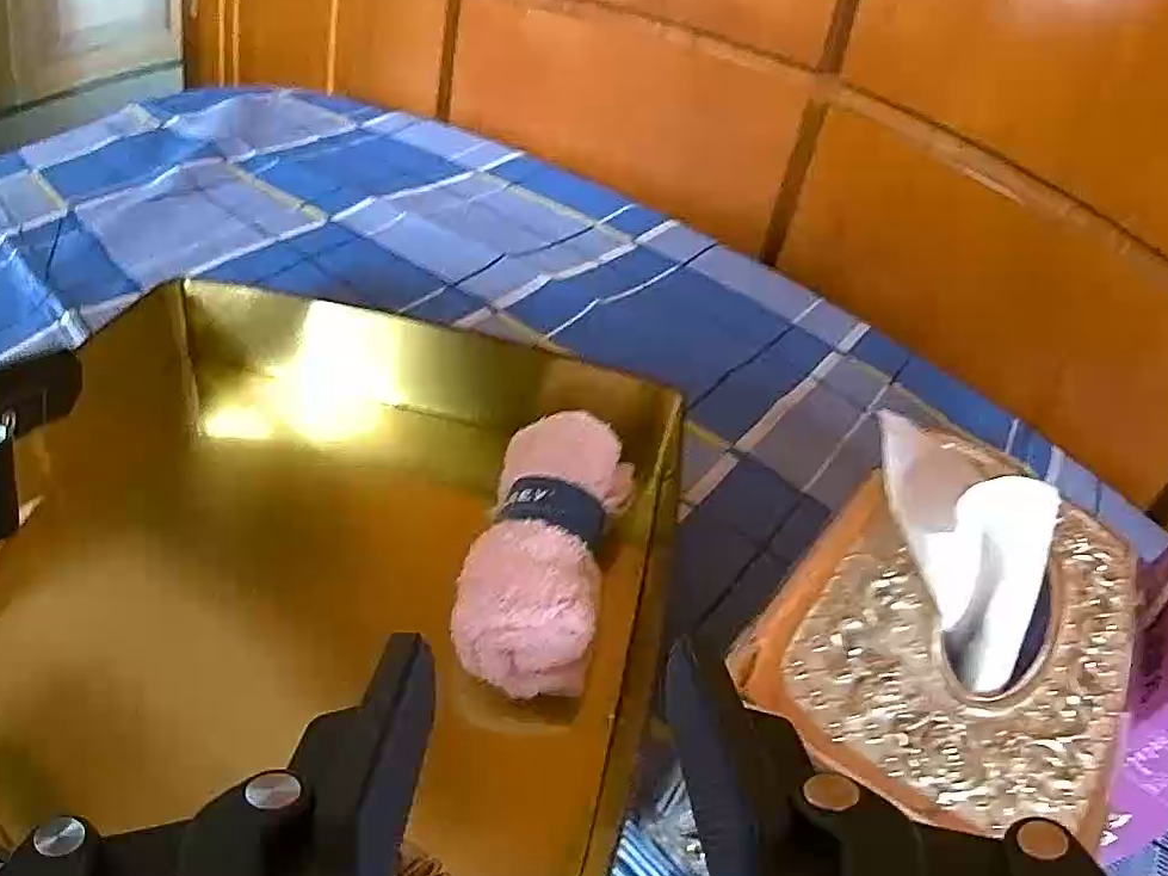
Query: In the picture, would the ornate gold tissue box at (847,658) be moved right or left to get to the pink towel at (529,578)?
Result: left
Query: Down or up: in the picture, where is the ornate gold tissue box at (847,658) compared with the gold tray at (264,486)?
Result: down
Query: Given the gold tray at (264,486), is the pink towel at (529,578) left or right of it in the image?
Result: right
